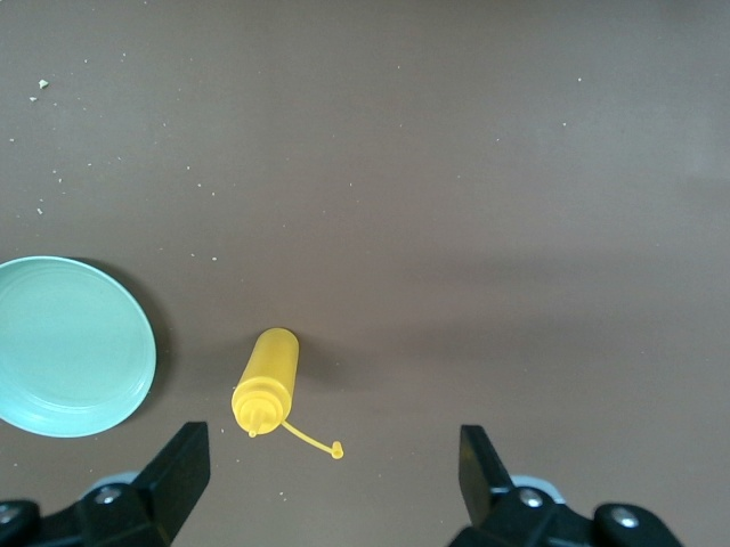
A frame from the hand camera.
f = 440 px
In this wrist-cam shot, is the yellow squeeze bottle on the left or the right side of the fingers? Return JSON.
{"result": "left"}
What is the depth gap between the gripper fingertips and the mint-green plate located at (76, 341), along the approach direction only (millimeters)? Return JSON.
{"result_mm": 307}
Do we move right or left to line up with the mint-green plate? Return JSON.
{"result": "left"}
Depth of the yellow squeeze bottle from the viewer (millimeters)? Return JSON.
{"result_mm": 351}
